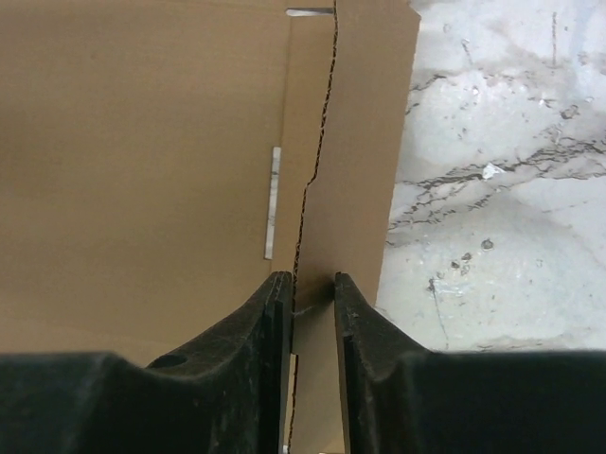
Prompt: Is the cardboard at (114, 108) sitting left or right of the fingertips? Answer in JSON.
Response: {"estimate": "left"}

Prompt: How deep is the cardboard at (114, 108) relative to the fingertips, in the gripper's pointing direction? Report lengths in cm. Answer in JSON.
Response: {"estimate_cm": 9.9}

